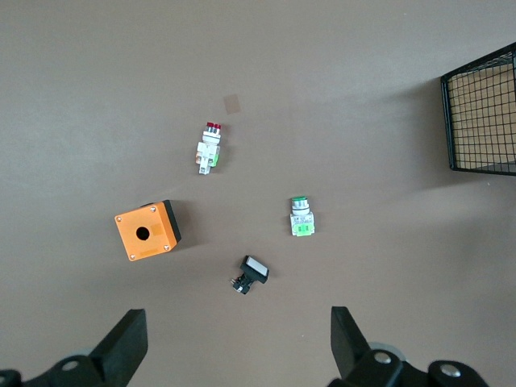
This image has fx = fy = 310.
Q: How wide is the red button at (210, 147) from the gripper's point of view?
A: 1.3 inches
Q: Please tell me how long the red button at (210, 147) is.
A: 3.3 inches
